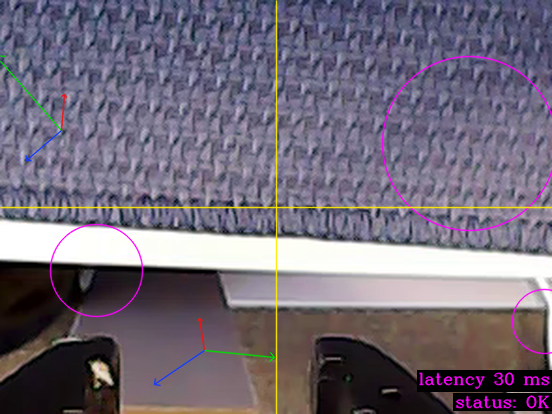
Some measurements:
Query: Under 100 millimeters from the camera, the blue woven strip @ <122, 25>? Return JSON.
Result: {"answer": false}
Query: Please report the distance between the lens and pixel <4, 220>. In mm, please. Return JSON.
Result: {"answer_mm": 258}
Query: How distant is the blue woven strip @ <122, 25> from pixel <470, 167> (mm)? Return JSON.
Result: {"answer_mm": 79}
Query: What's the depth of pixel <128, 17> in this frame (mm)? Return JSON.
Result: {"answer_mm": 249}
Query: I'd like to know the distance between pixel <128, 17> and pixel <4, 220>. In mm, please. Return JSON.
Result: {"answer_mm": 50}
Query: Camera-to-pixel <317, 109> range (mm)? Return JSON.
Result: {"answer_mm": 257}
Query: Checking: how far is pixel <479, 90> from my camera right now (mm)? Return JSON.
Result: {"answer_mm": 260}
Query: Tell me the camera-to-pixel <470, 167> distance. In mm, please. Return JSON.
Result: {"answer_mm": 263}
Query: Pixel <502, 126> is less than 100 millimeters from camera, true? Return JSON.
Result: {"answer": false}
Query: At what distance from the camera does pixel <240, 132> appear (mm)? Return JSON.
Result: {"answer_mm": 256}
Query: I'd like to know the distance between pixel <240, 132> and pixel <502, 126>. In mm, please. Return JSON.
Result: {"answer_mm": 56}
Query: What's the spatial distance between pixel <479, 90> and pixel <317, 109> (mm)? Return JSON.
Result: {"answer_mm": 35}
